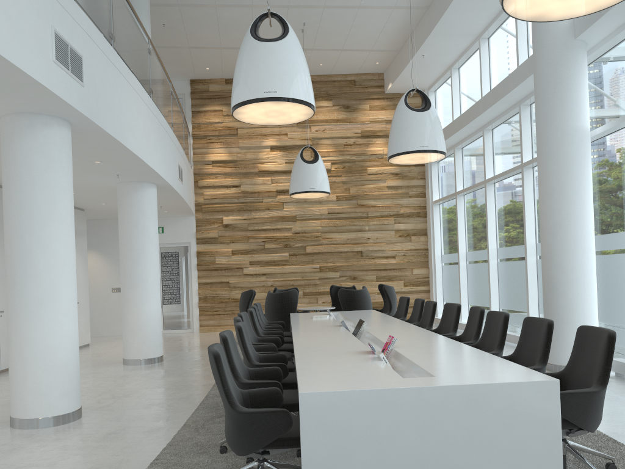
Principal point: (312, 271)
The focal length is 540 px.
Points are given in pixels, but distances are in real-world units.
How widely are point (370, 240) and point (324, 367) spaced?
35.3ft

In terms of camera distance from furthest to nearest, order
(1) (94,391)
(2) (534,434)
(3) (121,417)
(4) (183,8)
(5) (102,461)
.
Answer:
(4) (183,8)
(1) (94,391)
(3) (121,417)
(5) (102,461)
(2) (534,434)

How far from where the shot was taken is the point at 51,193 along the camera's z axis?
541 centimetres

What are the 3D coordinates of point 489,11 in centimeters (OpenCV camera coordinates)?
(329, -482, 1004)

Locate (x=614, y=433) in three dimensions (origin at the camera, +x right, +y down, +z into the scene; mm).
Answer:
(2480, 1326, 4438)

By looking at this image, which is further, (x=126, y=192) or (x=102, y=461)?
(x=126, y=192)

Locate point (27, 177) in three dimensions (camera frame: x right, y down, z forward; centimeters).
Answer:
(-280, -93, 531)

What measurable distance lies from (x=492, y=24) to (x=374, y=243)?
5.91 meters

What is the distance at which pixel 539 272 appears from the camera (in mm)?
9292

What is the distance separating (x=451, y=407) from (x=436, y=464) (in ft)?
1.09

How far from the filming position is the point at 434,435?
3070mm

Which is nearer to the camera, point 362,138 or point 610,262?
point 610,262

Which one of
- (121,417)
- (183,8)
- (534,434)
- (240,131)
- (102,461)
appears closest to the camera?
(534,434)

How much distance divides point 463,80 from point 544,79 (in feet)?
18.2

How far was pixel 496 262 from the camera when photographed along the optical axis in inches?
432

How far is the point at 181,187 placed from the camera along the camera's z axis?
1103cm

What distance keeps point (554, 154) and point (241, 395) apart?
549 centimetres

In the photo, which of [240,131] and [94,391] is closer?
[94,391]

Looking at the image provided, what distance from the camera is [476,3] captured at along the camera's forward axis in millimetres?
9721

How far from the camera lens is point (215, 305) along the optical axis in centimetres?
1428

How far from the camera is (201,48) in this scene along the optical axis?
12418 mm

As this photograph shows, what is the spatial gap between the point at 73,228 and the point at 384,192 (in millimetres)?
9896

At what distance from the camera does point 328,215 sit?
47.1 ft
